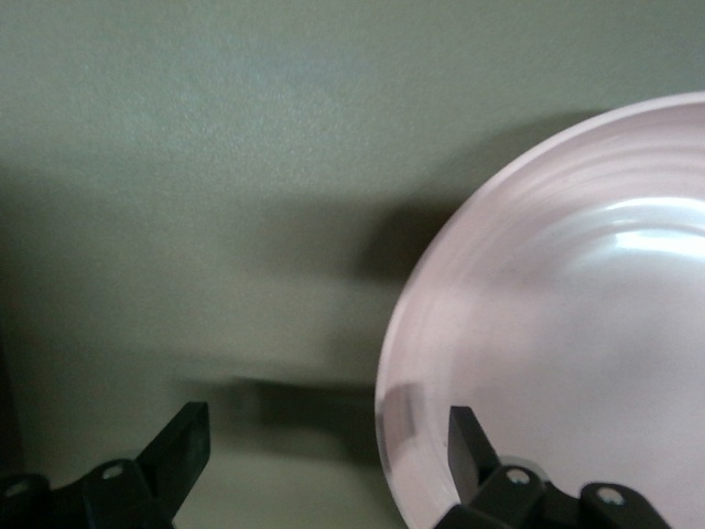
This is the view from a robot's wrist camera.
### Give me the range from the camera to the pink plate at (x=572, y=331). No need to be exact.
6in.

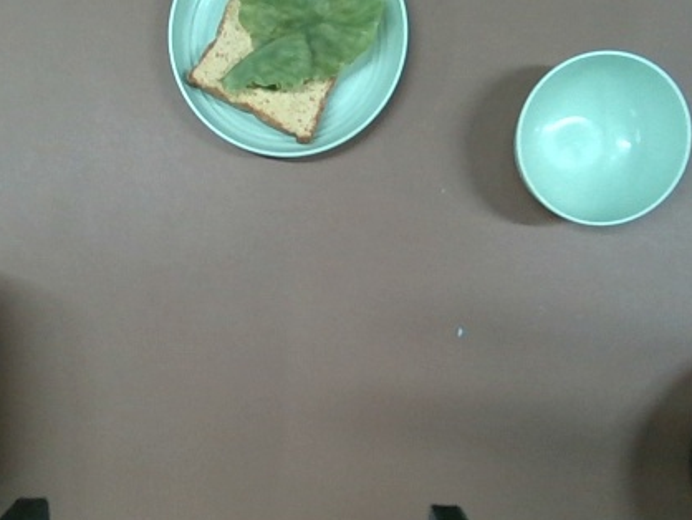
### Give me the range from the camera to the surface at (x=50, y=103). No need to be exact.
22in.

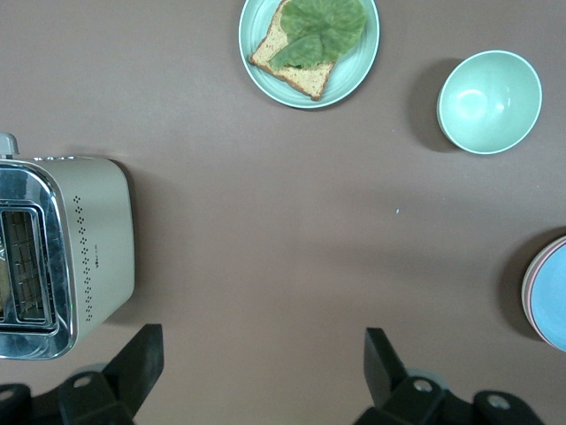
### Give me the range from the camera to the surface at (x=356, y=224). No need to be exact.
22in.

